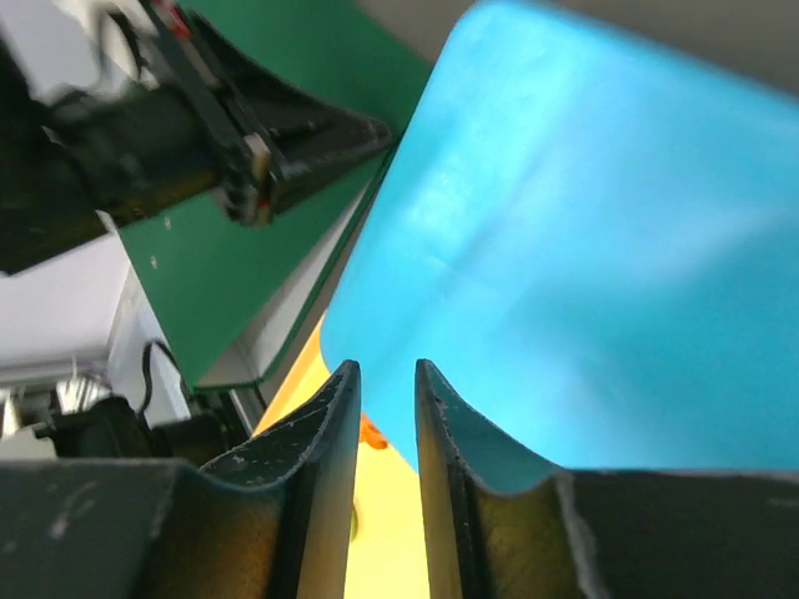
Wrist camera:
| lateral gap to the blue lid at column 599, row 250 | right by 68 millimetres |
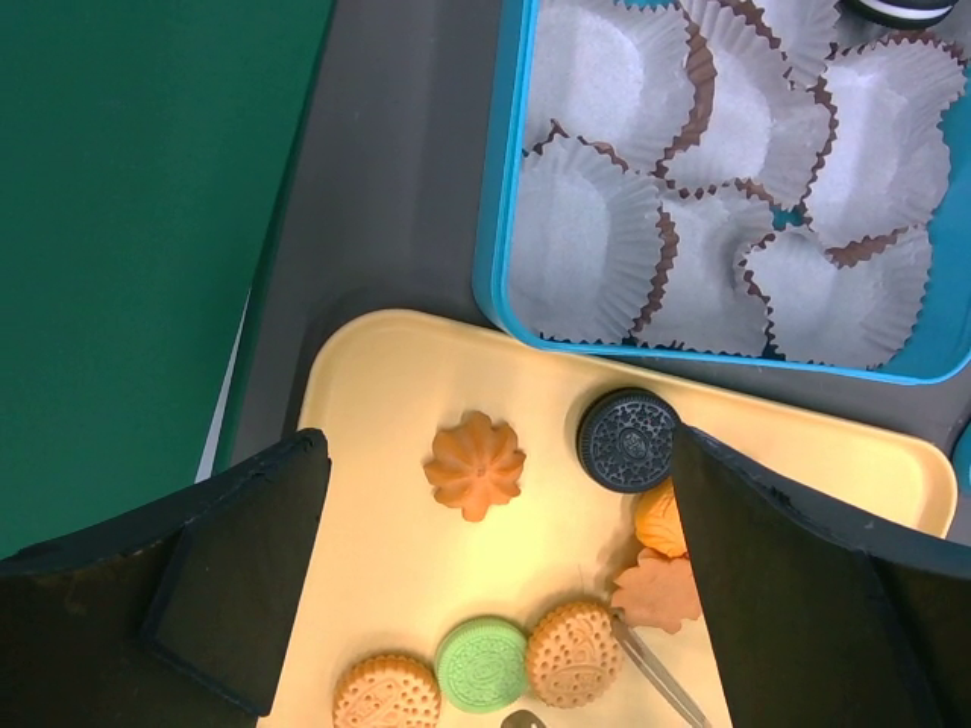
| lateral gap to the scalloped orange cookie | left by 9 millimetres |
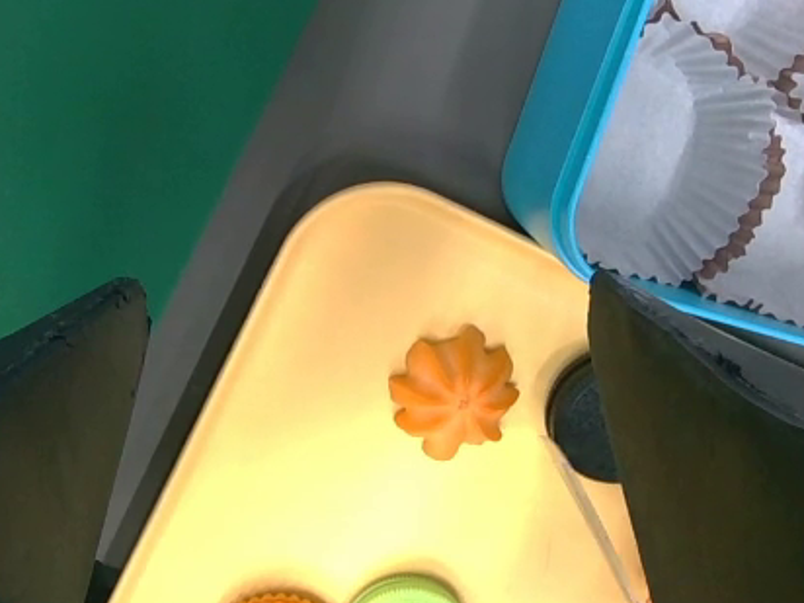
| lateral gap to the blue tin at column 543, row 147 | right by 49 millimetres |
